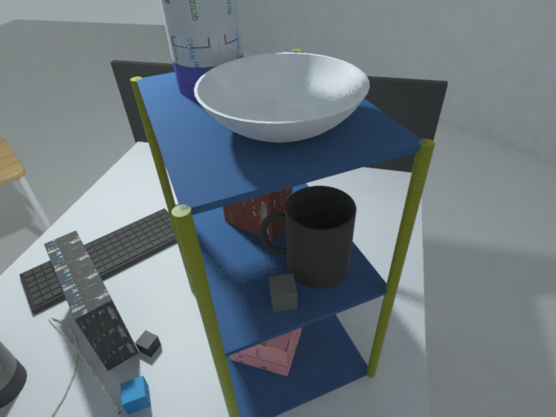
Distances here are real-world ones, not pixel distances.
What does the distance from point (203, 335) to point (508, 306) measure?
53.27 inches

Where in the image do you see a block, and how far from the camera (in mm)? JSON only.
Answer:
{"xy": [135, 395], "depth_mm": 632}

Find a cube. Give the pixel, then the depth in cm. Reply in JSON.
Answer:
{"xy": [148, 343], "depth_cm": 71.2}

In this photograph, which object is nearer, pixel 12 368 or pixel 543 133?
pixel 12 368

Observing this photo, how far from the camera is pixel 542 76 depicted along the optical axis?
7.018 feet

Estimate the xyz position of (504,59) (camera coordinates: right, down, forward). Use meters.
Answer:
(1.311, -0.864, 2.245)

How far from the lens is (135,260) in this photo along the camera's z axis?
89.8cm

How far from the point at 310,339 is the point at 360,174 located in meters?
0.571

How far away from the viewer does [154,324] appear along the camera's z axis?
0.777 meters

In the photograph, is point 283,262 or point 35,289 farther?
point 35,289

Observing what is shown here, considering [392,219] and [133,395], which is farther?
[392,219]

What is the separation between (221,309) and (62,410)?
15.05 inches

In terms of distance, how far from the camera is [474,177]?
87.88 inches

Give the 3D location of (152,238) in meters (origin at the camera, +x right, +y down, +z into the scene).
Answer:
(-0.305, 0.073, 0.942)

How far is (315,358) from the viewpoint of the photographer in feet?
2.298

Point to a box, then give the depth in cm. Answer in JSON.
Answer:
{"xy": [90, 301], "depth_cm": 62.5}

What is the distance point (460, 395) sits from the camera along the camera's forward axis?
4.281 feet

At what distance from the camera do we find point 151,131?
582 millimetres

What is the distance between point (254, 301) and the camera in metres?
0.523

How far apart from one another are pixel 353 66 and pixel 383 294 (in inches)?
11.80
